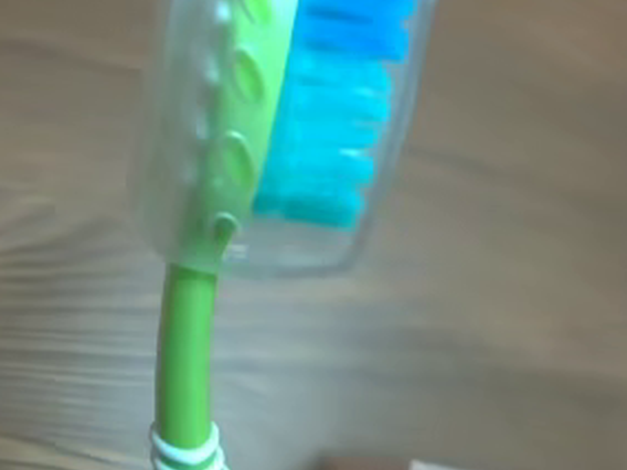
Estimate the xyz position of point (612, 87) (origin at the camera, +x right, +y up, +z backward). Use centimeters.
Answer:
(19.0, 9.4, -50.6)

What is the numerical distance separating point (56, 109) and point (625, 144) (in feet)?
1.17

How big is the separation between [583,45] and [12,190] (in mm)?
373

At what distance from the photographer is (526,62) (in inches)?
19.23

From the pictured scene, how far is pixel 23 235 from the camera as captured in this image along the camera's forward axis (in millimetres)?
359

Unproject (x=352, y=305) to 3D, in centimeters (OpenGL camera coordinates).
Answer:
(2.0, -4.0, -41.2)

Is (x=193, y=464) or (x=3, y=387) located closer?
(x=193, y=464)

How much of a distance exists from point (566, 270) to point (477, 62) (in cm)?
13.9

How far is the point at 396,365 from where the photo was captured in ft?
1.35

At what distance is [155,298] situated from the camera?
375 millimetres

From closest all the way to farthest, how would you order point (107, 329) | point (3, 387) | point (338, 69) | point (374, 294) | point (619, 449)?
point (338, 69) → point (3, 387) → point (107, 329) → point (374, 294) → point (619, 449)

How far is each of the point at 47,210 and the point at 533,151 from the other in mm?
297

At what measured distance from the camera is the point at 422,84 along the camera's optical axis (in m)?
0.46

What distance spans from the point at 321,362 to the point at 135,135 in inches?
6.38

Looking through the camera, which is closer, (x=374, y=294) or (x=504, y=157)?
(x=374, y=294)

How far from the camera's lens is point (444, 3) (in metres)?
0.48

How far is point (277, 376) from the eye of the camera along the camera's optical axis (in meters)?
0.39

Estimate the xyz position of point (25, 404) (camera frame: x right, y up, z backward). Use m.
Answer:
(-0.145, -0.086, -0.340)

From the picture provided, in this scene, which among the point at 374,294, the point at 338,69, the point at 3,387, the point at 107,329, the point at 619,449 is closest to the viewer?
the point at 338,69

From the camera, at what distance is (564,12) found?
0.51 m

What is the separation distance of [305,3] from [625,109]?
0.48 metres

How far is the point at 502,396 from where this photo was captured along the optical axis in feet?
1.41

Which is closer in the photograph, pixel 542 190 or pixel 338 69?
pixel 338 69
